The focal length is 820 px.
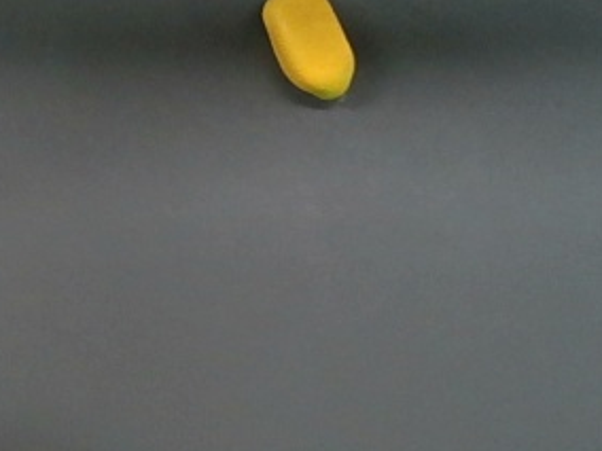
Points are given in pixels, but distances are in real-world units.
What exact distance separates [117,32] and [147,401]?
0.266 meters

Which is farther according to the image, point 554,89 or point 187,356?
point 554,89

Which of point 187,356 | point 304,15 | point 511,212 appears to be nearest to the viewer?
point 304,15

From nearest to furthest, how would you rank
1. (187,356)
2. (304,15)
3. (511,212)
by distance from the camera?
1. (304,15)
2. (187,356)
3. (511,212)

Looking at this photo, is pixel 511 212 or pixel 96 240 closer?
pixel 96 240

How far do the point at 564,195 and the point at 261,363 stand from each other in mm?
250

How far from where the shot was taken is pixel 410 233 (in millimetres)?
609

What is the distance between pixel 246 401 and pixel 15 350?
6.66 inches

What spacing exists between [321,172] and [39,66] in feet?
0.710

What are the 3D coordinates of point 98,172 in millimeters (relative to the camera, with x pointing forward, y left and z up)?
(570, 145, 38)

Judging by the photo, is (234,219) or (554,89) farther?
(554,89)

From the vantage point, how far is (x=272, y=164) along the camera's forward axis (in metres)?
0.591

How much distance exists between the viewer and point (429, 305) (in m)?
0.611

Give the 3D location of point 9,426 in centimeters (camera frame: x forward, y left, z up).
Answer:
(56.2, 20.8, -14.5)

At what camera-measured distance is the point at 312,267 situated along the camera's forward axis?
0.597m

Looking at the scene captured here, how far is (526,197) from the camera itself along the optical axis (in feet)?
2.042

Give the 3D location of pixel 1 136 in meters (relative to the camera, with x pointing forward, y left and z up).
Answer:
(0.558, 0.214, 0.064)

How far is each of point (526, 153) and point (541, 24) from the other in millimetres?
95

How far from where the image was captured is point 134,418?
57.7 centimetres

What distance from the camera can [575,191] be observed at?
62.8cm

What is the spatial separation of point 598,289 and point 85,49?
0.409 m

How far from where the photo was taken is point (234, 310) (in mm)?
588

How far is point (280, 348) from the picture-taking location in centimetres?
59.4
